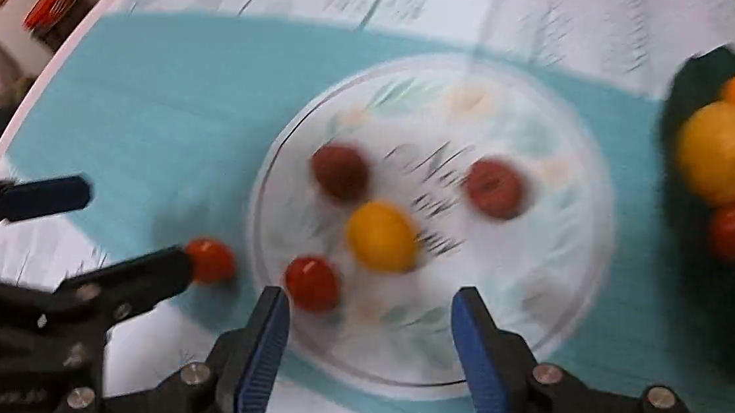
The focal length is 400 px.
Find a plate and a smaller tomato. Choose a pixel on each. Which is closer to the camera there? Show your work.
Plate: pixel (425, 116), depth ≈ 23.5 cm
Smaller tomato: pixel (311, 283), depth ≈ 18.2 cm
Depths: 18.2 < 23.5
Closer: smaller tomato
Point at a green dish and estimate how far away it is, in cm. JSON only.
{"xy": [706, 277], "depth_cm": 14.3}
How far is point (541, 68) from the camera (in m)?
0.235
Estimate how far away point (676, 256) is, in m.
0.166
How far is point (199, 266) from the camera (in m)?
0.195
